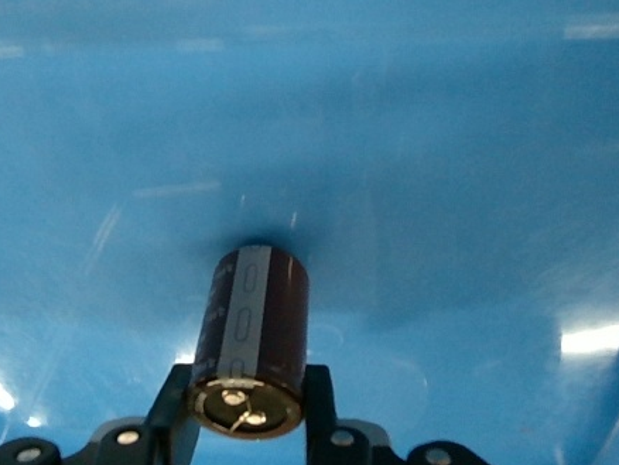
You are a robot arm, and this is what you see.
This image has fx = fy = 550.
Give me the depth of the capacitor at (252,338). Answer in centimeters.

About 13.9 cm

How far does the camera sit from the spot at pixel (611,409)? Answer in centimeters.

About 21.4 cm

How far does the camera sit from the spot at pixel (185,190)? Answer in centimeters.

About 15.6 cm

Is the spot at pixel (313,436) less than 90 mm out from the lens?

No

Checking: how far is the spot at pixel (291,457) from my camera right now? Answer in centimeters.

About 24.8 cm

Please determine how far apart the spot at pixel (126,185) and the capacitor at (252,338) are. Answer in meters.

About 0.058 m

